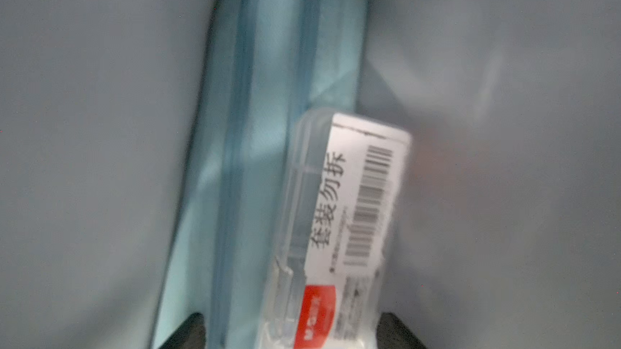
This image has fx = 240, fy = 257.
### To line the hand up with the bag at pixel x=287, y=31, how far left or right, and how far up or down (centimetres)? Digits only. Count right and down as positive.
0, -10

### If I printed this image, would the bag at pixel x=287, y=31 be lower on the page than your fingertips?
no

